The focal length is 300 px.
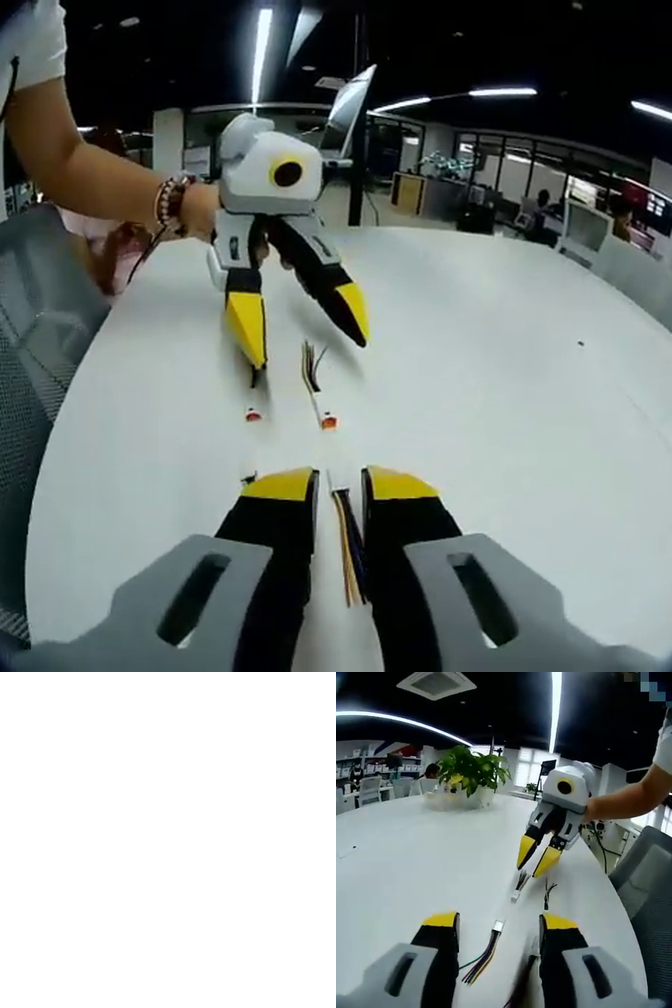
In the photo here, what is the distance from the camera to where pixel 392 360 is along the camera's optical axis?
0.26 metres

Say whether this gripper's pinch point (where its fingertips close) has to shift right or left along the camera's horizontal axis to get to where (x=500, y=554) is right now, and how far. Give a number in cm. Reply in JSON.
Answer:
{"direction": "right", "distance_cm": 3.0}

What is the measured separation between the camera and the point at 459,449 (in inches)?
6.96

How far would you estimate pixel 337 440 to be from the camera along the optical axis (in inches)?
7.17

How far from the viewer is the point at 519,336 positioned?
0.30m

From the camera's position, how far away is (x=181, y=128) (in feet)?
14.11

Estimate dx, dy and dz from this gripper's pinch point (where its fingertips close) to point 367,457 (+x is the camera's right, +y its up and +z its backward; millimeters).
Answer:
(10, -18, -45)

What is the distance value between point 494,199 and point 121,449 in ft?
18.74

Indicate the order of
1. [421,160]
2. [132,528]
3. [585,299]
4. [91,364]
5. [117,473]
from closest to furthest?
[132,528]
[117,473]
[91,364]
[585,299]
[421,160]

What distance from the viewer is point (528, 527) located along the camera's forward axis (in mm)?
123

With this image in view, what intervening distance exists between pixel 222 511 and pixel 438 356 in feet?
0.72

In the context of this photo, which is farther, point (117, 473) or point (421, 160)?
point (421, 160)

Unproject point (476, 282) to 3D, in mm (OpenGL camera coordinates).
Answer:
(226, 87, -433)

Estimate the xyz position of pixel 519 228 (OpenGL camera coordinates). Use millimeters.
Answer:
(2943, 1724, -3843)

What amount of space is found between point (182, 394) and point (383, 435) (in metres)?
0.15

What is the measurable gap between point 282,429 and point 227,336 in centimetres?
12.2

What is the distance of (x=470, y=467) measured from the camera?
16.6cm

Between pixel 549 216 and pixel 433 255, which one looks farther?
pixel 549 216

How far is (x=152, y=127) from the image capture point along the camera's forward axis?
4096 millimetres

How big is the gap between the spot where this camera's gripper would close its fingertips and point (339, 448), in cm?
5.3

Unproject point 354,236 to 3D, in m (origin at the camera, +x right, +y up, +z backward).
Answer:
(0.040, 0.209, -0.591)

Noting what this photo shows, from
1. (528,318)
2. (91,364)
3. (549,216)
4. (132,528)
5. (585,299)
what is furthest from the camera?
(549,216)

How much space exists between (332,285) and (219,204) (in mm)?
125

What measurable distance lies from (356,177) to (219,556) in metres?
0.80

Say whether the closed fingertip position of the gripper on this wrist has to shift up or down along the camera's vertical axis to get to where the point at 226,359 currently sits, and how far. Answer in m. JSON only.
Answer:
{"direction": "up", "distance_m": 0.038}

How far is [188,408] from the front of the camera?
19.2cm

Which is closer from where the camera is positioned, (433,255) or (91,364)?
(91,364)
